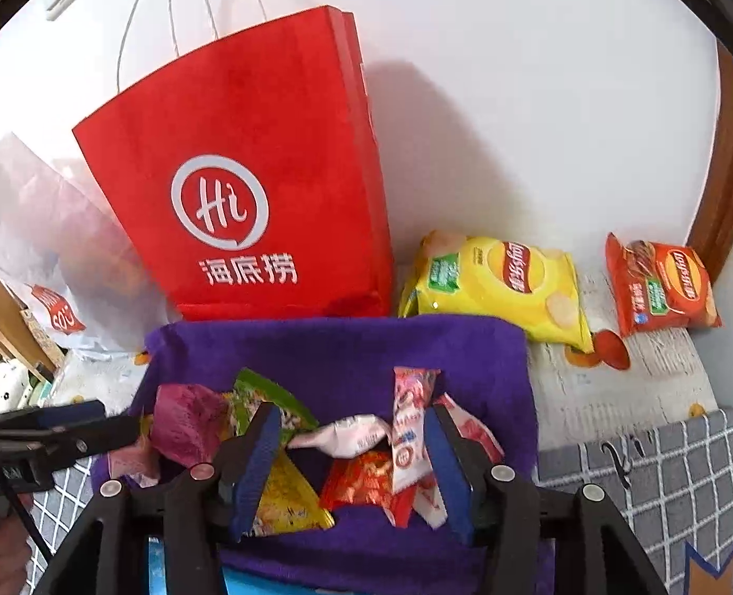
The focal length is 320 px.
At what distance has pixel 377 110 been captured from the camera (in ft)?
0.870

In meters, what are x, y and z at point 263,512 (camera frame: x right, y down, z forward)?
(-0.062, 0.130, 0.158)

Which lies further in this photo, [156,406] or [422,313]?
[422,313]

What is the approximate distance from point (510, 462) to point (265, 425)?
0.523 ft

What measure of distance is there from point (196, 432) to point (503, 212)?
354 mm

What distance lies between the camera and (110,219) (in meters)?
0.268

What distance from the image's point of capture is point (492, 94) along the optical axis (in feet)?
0.791

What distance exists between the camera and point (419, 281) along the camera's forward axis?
0.288m

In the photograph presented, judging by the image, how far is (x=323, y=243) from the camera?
0.762 feet

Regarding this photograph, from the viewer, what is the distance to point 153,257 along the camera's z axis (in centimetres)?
26.0

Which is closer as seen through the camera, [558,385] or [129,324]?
[558,385]

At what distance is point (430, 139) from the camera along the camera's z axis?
11.08 inches

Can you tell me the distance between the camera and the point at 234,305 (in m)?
0.293

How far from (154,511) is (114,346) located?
359 mm

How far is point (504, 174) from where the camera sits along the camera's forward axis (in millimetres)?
296

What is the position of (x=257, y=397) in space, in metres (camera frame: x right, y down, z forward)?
(-0.079, 0.072, 0.217)

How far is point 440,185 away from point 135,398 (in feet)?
1.215

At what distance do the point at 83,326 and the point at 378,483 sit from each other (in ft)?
1.173

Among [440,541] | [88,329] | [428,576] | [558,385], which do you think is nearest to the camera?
[428,576]

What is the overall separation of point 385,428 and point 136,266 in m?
0.307

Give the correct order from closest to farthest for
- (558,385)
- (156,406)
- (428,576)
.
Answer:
(428,576), (156,406), (558,385)

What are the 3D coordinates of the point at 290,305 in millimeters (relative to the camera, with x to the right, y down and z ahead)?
(-67, 7, 279)

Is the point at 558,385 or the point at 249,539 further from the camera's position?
the point at 558,385
